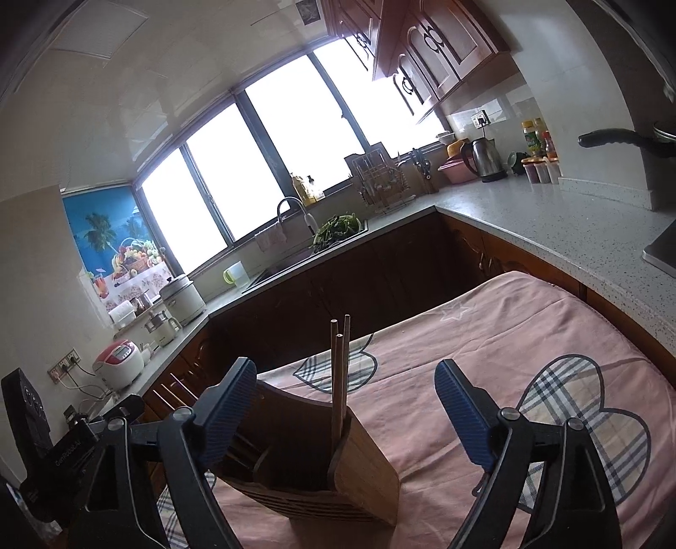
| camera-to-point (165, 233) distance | 2.03 m |
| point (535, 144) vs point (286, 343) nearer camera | point (535, 144) |
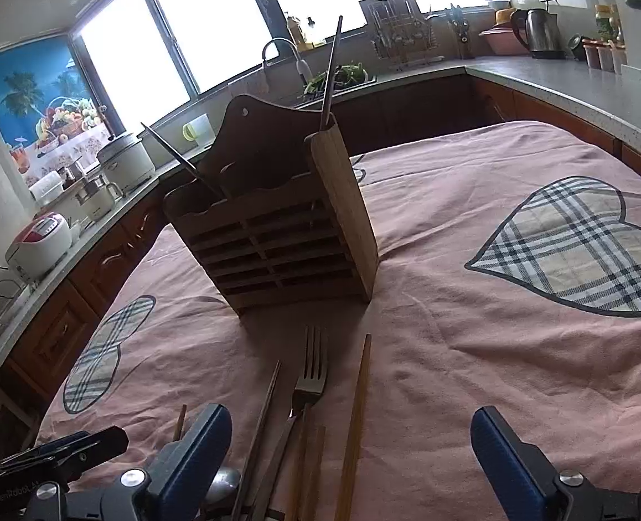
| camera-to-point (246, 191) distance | 0.25 m |
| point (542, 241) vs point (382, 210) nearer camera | point (542, 241) |
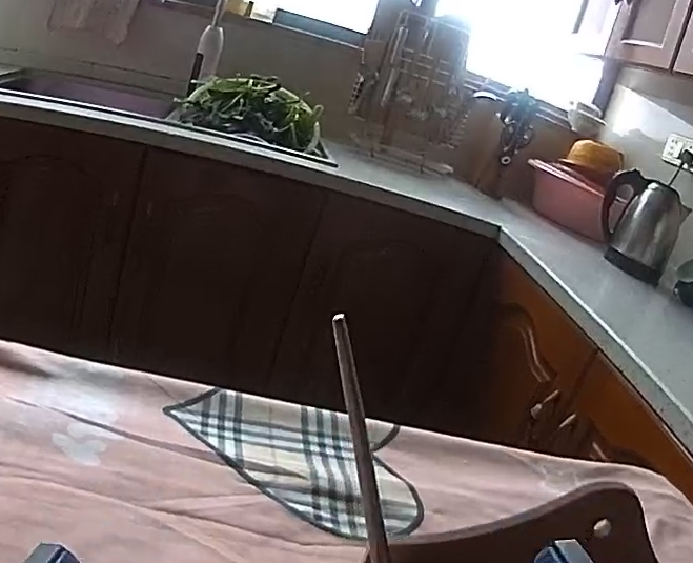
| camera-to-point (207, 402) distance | 0.48 m |
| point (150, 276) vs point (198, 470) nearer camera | point (198, 470) |
